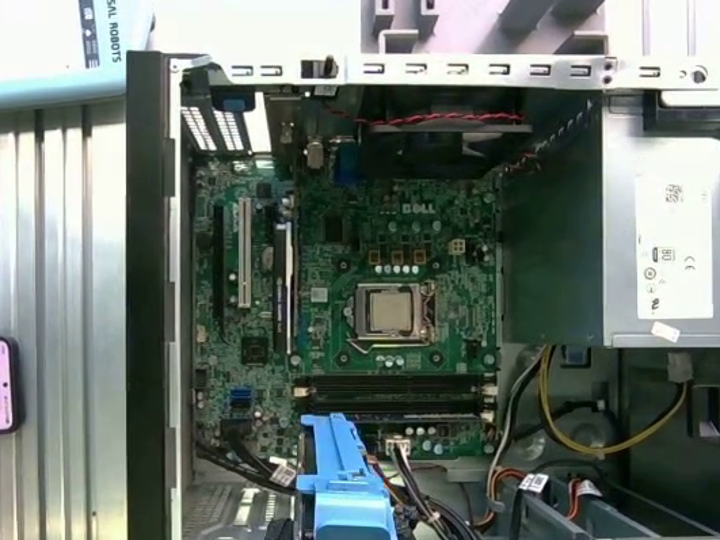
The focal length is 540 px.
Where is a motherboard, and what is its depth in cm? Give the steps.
Pixel: (345, 297)
Opposite edges: (196, 307), (497, 310)
Span in the image = √((497 − 196)² + (310 − 307)²) = 301 px
True span ≈ 24.4 cm
Depth = focal length × true span / span in the image = 540 × 24.4 / 301 = 43.8 cm
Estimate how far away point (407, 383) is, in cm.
42.9
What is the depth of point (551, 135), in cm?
35.1
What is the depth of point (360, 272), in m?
0.433
